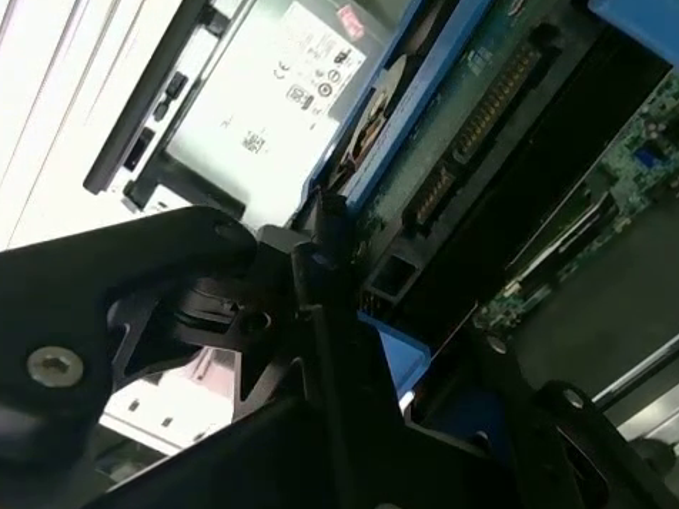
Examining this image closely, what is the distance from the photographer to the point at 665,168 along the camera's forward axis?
44.5cm

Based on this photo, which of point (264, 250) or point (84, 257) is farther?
point (264, 250)

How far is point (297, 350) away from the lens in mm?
94

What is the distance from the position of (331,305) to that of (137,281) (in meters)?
0.03

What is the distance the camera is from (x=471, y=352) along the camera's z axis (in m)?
0.12

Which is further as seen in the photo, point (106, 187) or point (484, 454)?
point (106, 187)

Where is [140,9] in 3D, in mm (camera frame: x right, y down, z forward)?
(-146, -179, 422)

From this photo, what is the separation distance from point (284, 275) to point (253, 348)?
16mm

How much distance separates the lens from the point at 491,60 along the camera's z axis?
10.6 cm

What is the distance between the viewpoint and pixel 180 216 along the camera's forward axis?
10.6 cm

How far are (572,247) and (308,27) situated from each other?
1.018 ft

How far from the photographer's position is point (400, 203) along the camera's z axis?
0.389 ft

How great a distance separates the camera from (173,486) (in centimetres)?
6.2

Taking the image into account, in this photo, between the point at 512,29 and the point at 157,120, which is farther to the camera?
the point at 157,120

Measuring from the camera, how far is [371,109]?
178 mm

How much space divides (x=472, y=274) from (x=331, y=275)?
28mm

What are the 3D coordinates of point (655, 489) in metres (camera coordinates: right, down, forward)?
(0.056, 0.041, 0.097)

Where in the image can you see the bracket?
(424, 59)
